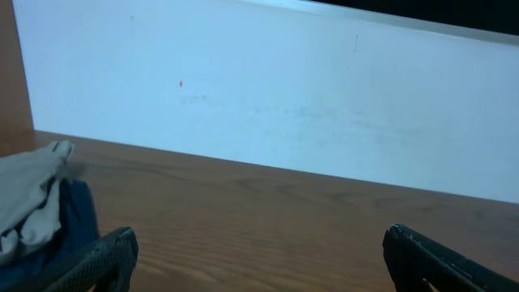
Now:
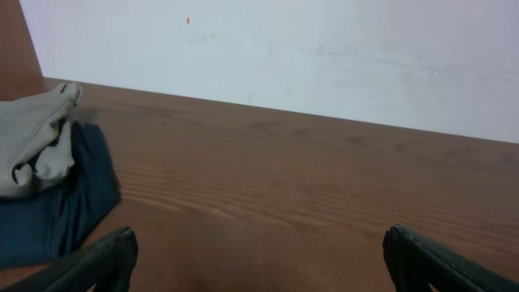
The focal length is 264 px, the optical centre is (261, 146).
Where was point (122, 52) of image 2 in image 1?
[116, 109]
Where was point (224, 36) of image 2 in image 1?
[213, 98]
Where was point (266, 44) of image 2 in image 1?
[252, 106]
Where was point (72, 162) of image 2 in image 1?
[59, 226]
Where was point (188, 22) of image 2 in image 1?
[181, 85]
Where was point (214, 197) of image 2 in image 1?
[197, 258]
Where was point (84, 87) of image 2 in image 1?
[76, 143]
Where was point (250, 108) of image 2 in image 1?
[237, 163]
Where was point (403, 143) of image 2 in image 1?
[381, 199]
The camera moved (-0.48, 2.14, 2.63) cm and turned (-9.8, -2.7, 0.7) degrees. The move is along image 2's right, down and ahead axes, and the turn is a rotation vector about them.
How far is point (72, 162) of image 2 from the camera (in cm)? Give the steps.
In image 1: (59, 226)
Lens distortion: small
With the camera's turn undone = (59, 226) rotated by (9.8, 2.7, -0.7) degrees = (85, 179)
Disparity in y = 179 - 162 = 17 px
Pixels from centre = 179 - 146 = 33 px
Depth = (focal length * move down - pixels from centre * move ahead) / disparity = (264 * 2.14 - 33 * 2.63) / 17 = (564.96 - 86.79) / 17 = 478.17 / 17 = 28.1 cm
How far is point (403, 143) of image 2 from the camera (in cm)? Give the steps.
In image 1: (381, 199)
Lens distortion: small
With the camera's turn undone = (381, 199) rotated by (9.8, 2.7, -0.7) degrees = (394, 152)
Disparity in x = 394 - 403 = -9 px, too small to triangulate
Depth ≈ 54.7 cm
